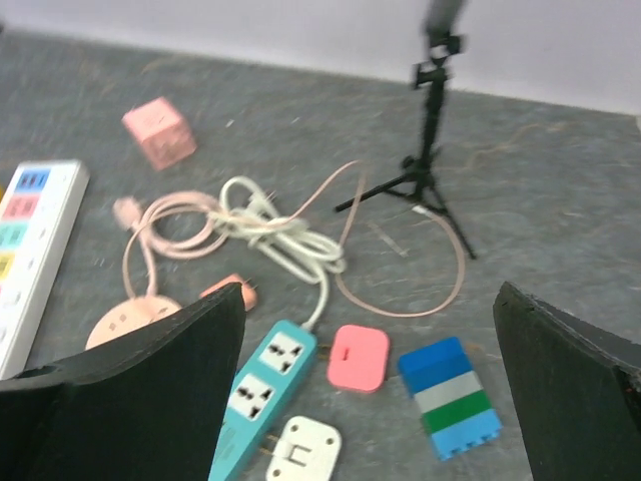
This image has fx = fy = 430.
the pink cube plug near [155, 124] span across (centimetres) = 6.4
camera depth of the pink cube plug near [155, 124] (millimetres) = 558
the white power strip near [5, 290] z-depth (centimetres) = 45.8
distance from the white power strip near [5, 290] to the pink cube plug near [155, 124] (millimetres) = 252
